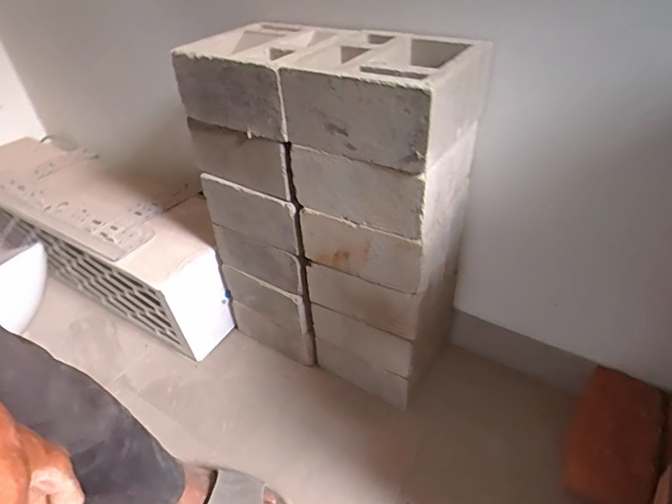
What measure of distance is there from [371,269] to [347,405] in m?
0.330

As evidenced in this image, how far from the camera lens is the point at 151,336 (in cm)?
95.5

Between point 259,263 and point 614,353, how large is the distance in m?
0.624

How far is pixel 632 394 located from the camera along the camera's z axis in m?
0.699

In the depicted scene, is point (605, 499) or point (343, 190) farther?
point (605, 499)

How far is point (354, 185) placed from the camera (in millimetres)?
561

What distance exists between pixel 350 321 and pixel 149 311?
433 millimetres

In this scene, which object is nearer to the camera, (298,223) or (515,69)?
(515,69)

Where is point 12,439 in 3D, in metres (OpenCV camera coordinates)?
(-0.236, 0.137, 0.317)

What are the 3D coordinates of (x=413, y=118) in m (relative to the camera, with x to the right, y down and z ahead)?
(0.081, -0.141, 0.458)

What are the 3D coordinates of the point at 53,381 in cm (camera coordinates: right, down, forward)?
(-26.5, 12.2, 40.8)

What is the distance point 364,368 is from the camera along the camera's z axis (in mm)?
782

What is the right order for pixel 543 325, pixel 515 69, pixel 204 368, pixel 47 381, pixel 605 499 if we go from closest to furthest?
pixel 47 381 → pixel 515 69 → pixel 605 499 → pixel 543 325 → pixel 204 368

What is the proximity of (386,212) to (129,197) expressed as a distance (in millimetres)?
713

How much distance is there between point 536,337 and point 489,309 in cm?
9.4

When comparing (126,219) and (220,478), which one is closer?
(220,478)

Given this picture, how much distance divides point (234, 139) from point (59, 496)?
1.528 ft

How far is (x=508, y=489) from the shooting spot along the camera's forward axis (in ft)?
2.266

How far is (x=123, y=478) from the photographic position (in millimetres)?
505

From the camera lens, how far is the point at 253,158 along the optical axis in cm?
64.0

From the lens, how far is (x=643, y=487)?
0.619 metres

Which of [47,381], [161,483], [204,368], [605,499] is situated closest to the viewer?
[47,381]

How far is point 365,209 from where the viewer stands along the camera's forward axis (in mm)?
573
